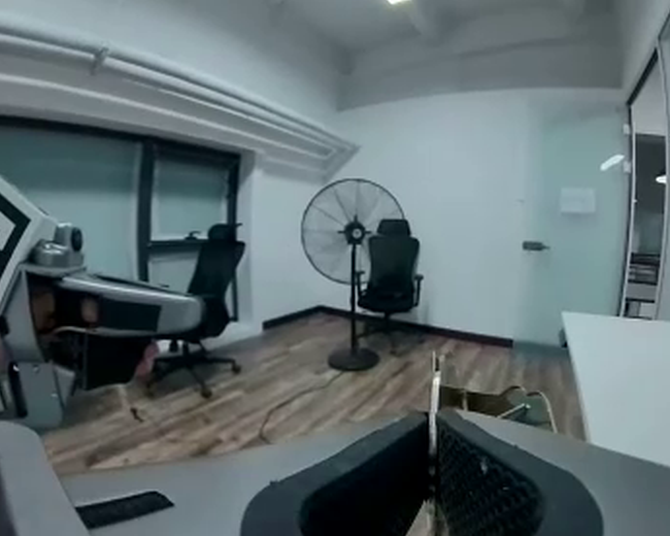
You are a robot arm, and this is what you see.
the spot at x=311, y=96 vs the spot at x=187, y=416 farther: the spot at x=311, y=96
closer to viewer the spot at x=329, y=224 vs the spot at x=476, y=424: the spot at x=476, y=424
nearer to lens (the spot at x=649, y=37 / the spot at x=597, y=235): the spot at x=649, y=37
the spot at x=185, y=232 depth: 273 centimeters
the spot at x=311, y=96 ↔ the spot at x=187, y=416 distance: 317 centimeters
